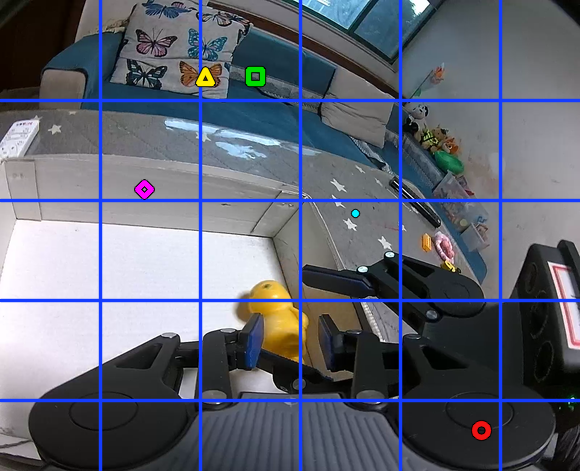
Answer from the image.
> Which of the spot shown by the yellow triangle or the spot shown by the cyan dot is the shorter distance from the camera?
the spot shown by the cyan dot
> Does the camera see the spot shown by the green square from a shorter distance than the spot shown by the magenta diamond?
nope
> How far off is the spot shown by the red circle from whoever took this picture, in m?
0.039 m
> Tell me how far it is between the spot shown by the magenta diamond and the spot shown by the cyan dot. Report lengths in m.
0.329 m
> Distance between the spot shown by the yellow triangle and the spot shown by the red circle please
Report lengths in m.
1.494 m
